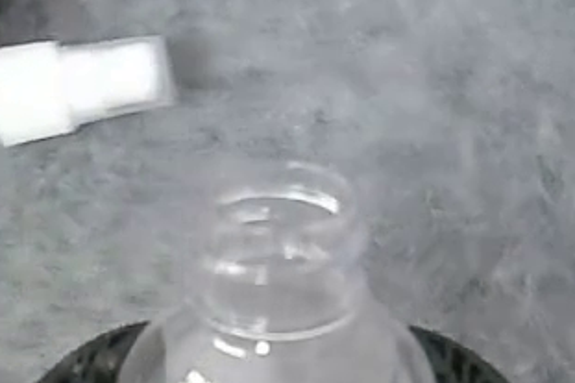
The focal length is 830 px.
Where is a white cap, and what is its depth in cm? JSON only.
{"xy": [43, 89], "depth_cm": 19.8}
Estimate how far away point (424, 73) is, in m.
0.230
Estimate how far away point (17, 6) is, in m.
0.222
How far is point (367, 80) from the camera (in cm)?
22.7
